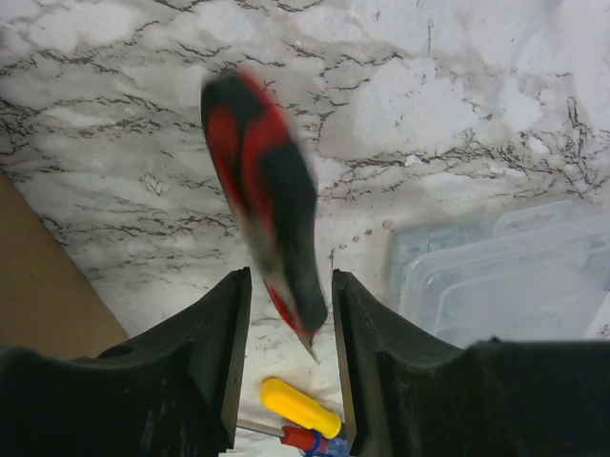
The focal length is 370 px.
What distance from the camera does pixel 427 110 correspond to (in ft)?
0.583

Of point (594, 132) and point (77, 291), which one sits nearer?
point (77, 291)

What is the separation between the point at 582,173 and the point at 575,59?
7.7 centimetres

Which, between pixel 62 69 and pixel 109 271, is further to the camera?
pixel 109 271

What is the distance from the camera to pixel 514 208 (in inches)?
9.00

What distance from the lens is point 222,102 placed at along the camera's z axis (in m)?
0.143

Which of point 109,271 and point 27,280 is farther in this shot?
point 109,271

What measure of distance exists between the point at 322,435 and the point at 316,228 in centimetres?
18.4

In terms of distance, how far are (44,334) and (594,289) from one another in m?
0.298

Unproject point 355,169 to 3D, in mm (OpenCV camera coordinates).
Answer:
(24, -30, 185)

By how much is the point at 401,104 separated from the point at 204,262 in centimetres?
12.3

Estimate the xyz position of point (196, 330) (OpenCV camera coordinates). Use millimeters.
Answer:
(-26, 23, 88)

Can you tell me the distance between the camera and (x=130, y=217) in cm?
16.6

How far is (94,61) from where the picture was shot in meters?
0.131

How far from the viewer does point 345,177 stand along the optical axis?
0.185m

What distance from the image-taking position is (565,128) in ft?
0.678

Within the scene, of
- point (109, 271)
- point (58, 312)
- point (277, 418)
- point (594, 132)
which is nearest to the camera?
point (58, 312)

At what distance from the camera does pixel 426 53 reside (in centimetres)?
16.3

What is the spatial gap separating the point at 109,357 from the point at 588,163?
270 mm

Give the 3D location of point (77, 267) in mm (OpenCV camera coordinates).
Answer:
(-107, 17, 172)

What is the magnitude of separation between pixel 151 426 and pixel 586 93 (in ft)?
0.807

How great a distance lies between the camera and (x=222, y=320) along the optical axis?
0.356 ft

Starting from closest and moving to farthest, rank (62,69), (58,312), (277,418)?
(62,69)
(58,312)
(277,418)
